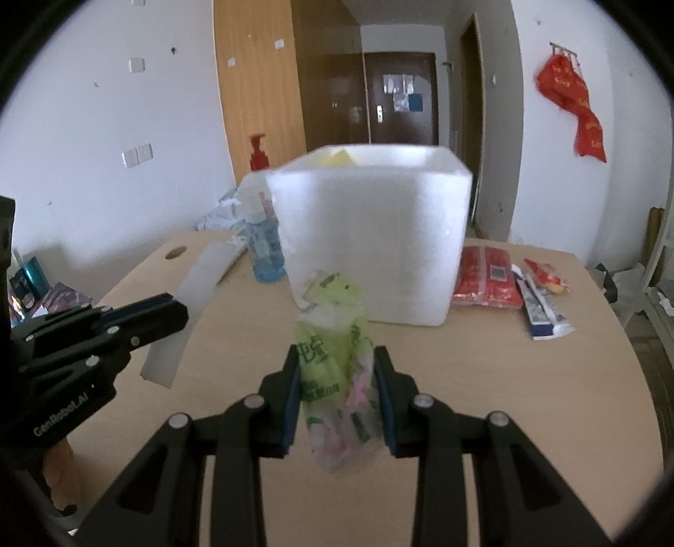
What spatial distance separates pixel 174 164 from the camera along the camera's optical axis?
1118 millimetres

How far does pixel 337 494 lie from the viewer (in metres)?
0.142

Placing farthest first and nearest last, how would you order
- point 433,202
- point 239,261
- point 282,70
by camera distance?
point 282,70 → point 239,261 → point 433,202

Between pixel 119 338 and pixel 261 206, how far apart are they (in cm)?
25.5

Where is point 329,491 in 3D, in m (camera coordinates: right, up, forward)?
(-0.006, -0.149, 0.144)

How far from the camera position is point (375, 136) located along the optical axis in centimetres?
337.4

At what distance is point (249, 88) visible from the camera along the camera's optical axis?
1.220 m

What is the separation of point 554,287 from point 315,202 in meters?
0.327

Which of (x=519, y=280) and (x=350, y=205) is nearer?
(x=350, y=205)

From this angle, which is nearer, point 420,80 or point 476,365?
point 476,365

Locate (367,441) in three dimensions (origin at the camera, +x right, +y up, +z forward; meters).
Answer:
(0.011, -0.056, 0.081)

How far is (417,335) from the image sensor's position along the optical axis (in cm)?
25.7

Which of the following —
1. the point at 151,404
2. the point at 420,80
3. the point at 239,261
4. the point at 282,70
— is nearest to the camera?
the point at 151,404

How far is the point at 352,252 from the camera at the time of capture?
231mm

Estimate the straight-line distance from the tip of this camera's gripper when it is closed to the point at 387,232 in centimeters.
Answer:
12.1

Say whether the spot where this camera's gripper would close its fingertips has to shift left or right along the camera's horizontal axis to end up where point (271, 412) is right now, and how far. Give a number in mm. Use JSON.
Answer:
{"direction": "left", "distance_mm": 23}

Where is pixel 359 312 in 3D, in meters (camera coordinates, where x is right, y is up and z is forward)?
(0.010, -0.012, 0.114)

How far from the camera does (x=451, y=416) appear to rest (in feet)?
0.224

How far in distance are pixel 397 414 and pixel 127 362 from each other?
12.3cm

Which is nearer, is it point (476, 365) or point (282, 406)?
point (282, 406)

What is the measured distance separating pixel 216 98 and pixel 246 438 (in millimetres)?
1933

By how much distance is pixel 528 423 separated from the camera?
0.156 meters

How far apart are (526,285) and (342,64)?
265.9 centimetres

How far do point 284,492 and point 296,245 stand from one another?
0.217m

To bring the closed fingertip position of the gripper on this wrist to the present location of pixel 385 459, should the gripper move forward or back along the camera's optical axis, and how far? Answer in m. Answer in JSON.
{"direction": "forward", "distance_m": 0.032}

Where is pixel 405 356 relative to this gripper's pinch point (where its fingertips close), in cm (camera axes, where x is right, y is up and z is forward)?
(6.4, -3.2, 11.0)

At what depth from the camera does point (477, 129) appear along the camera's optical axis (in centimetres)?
198.9
